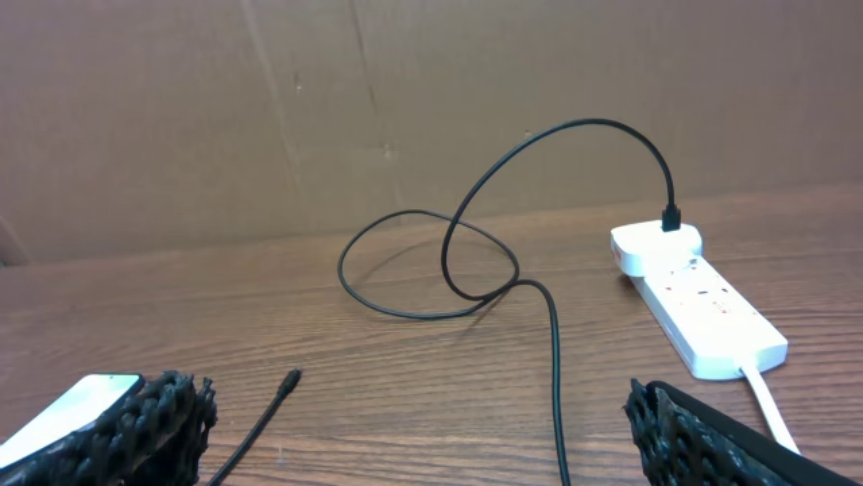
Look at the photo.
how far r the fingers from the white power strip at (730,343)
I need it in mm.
Measured at the fingertips, my distance to the white power strip at (730,343) is 298 millimetres.
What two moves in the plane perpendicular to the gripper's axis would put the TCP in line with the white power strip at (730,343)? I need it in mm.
The in-plane displacement from the gripper axis to the white power strip at (730,343) amounts to 209 millimetres right and 119 millimetres down.
